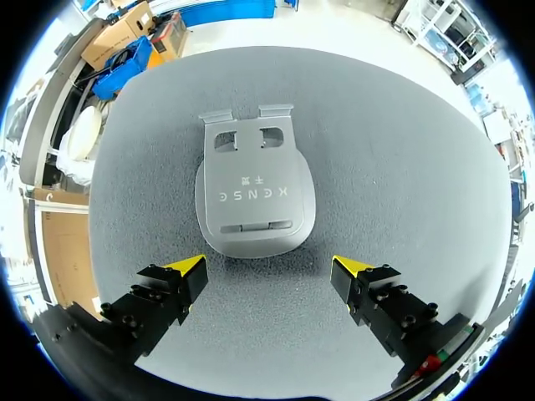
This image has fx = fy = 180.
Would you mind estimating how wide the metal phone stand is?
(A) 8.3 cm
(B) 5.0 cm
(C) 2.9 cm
(A) 8.3 cm
